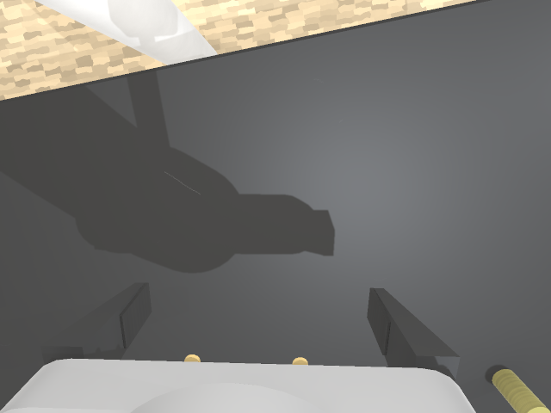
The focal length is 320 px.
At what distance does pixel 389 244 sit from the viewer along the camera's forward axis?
0.679 feet

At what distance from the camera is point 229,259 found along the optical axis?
209 millimetres

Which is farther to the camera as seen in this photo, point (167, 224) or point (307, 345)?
point (307, 345)

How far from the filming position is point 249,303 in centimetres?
21.8

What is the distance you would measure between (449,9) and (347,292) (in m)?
0.17

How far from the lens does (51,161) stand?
191mm

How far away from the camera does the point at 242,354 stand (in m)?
0.23

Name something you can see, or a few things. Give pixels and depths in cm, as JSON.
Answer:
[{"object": "cap", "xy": [517, 393], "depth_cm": 21.4}]

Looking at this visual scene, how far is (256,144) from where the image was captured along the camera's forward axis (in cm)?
18.9

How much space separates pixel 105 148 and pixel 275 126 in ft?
0.33

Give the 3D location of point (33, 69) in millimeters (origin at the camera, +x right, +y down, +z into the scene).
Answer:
(-636, -360, 848)

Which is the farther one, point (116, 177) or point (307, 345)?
point (307, 345)

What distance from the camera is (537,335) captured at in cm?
22.6

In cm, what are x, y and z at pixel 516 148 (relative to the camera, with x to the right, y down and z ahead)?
(14.2, -3.4, 19.1)

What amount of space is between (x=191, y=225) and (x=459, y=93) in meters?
0.17

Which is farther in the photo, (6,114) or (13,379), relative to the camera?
(13,379)

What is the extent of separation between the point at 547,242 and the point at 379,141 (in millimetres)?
130

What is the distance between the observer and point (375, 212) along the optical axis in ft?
0.66
